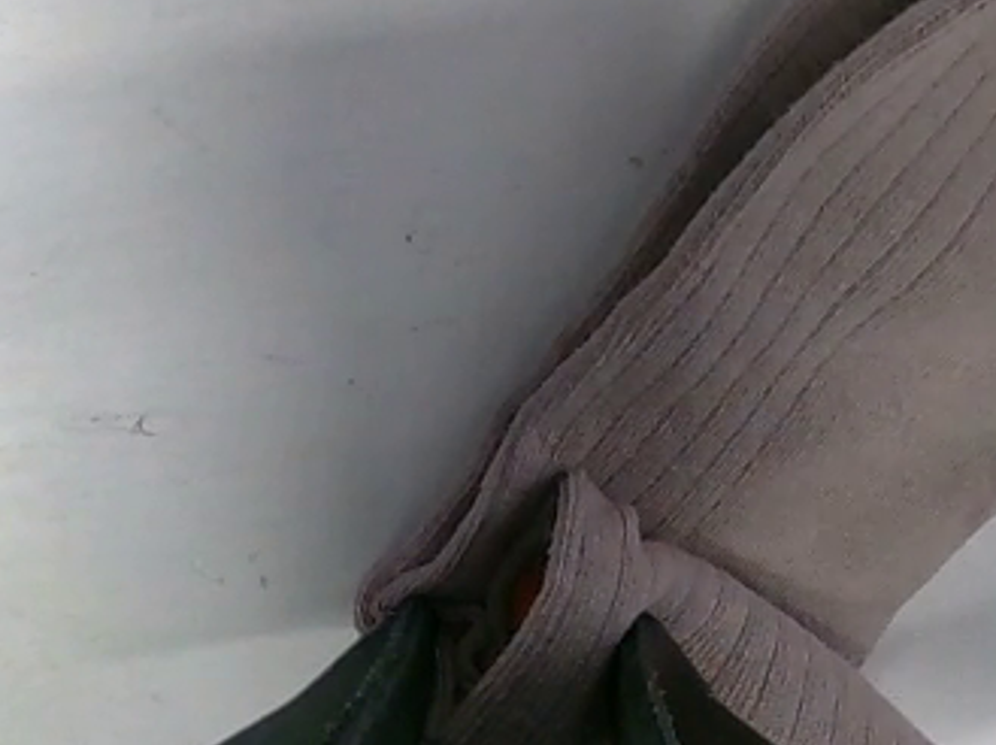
### Is the gripper more to the left than the sock seen at [949, 255] is?
yes

### find the forward offset of the sock seen at [949, 255] from the fingertips along the gripper's pointing direction
Measure in inches.
1.2

